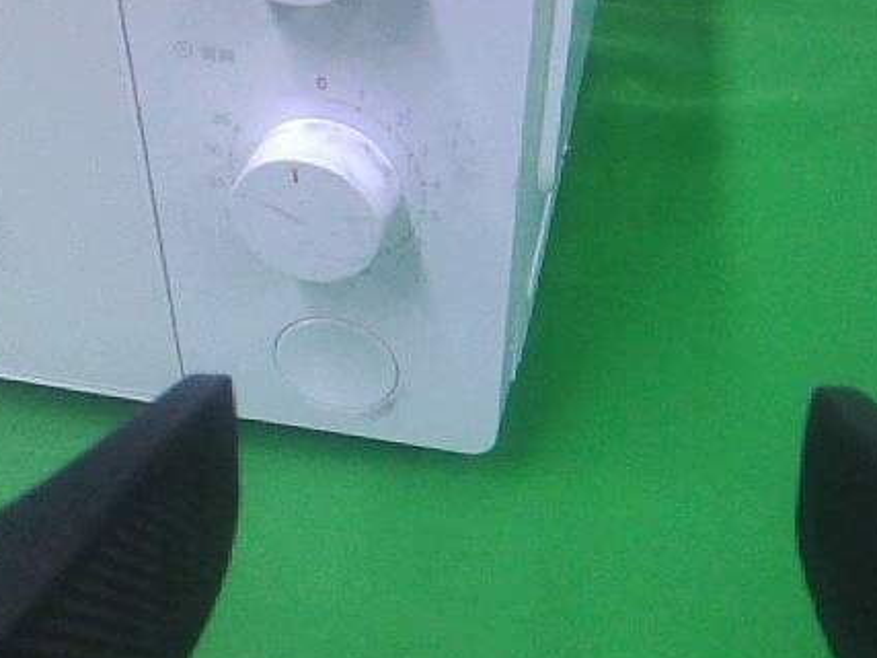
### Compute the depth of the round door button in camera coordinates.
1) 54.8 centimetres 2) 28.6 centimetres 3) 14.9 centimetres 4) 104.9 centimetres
2

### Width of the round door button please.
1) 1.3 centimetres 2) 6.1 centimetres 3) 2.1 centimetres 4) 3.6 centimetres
4

